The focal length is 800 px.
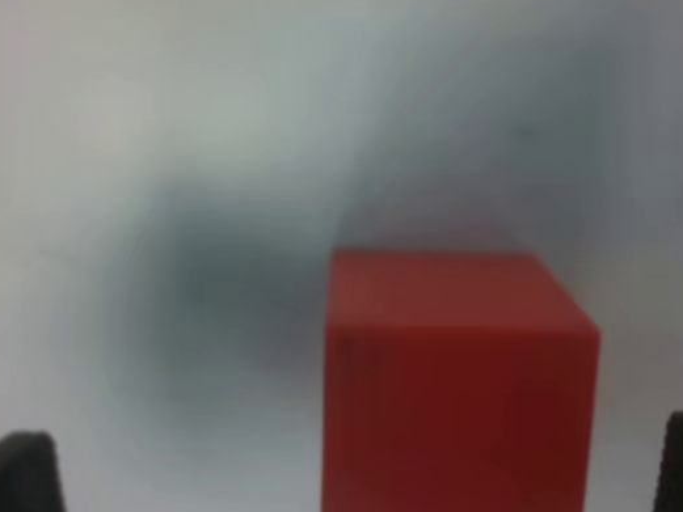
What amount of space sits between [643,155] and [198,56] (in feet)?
0.270

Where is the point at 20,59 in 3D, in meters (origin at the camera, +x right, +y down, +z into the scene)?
(-0.057, -0.035, 0.143)

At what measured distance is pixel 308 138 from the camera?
0.146 m

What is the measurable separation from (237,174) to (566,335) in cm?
6.6

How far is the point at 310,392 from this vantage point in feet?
0.515

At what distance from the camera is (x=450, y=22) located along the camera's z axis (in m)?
0.142

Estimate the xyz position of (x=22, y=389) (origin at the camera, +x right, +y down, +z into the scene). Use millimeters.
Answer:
(-62, 26, 156)

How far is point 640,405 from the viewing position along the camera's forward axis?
0.158m

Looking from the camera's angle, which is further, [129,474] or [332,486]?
[129,474]

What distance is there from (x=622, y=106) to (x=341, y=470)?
0.268 feet

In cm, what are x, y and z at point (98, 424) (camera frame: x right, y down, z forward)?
(-4.8, 3.4, 15.8)

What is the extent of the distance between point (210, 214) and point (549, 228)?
6.4 cm

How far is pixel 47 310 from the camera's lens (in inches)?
6.01

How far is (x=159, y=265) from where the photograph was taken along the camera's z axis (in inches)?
5.94

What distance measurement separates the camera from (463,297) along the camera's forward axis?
130 mm

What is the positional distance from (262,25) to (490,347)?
6.9cm

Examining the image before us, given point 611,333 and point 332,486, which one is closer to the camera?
point 332,486

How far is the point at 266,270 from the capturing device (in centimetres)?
15.1

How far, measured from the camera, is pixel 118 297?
5.99 inches

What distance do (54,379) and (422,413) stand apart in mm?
77

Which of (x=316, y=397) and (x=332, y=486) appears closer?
(x=332, y=486)
